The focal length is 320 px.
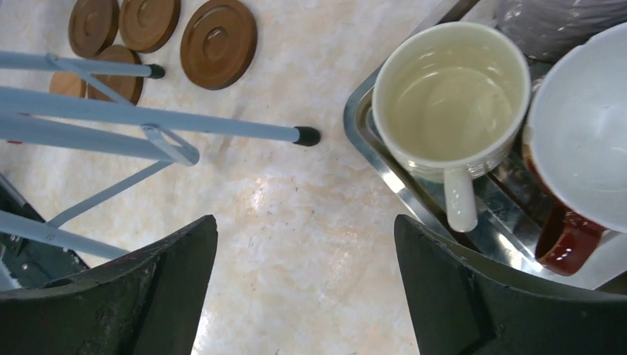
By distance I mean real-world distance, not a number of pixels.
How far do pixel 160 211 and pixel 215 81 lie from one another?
7.13 inches

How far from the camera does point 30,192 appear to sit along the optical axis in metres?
0.546

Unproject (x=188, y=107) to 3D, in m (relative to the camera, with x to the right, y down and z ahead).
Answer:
(-0.159, -0.091, 0.403)

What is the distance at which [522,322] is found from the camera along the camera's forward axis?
0.198 ft

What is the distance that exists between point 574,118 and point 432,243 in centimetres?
14.9

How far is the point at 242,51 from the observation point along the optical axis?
35.9cm

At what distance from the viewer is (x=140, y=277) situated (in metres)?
0.081

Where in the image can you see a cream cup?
(451,96)

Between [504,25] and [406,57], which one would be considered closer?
[406,57]

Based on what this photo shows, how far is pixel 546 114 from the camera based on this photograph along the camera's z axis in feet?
0.589

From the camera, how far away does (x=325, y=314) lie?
0.310 meters

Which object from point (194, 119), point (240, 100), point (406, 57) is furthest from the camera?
point (240, 100)

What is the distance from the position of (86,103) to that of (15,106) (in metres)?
0.037

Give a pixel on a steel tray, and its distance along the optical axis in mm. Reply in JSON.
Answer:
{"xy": [367, 137], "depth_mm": 297}

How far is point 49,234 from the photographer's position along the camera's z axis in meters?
0.258

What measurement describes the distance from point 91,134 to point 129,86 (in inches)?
9.03

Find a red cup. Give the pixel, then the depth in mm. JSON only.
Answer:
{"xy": [585, 133], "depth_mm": 186}

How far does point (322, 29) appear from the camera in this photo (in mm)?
330

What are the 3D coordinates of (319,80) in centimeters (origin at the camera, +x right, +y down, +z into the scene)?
(0.6, -10.2, 32.8)

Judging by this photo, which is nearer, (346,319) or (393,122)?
(393,122)
